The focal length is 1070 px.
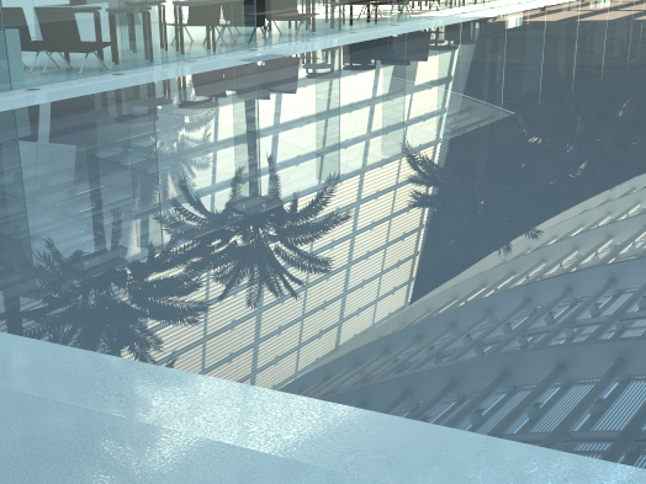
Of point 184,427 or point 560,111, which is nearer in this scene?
point 184,427

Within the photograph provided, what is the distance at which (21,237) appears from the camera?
22.2 feet

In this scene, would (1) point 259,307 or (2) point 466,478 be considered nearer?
(2) point 466,478

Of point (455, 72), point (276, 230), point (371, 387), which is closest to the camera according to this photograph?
point (371, 387)

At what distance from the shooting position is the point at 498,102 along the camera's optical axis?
39.2 feet

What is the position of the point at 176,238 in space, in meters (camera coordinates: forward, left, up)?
(6.65, 0.90, 0.02)

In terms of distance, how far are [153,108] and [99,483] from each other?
917 cm

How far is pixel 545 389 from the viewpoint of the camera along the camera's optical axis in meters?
4.25

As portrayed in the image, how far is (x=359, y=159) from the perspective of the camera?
9027 millimetres

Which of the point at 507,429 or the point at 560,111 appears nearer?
the point at 507,429

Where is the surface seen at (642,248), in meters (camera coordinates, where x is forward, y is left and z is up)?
(6.25, -1.78, -0.05)

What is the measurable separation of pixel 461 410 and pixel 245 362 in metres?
1.00

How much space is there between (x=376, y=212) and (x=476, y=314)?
2.16 metres

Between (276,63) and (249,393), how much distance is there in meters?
12.7

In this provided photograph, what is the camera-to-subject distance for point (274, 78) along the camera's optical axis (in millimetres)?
14718

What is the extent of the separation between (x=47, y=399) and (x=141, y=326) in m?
1.01

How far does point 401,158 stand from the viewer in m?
9.04

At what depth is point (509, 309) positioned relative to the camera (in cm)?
522

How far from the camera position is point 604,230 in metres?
6.64

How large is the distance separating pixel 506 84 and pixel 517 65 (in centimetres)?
197

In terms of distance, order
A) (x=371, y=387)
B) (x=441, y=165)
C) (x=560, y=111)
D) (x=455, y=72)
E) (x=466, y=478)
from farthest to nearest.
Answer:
1. (x=455, y=72)
2. (x=560, y=111)
3. (x=441, y=165)
4. (x=371, y=387)
5. (x=466, y=478)

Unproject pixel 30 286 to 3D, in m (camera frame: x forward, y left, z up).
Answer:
(5.71, 1.57, -0.23)

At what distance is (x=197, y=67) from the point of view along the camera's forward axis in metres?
16.2
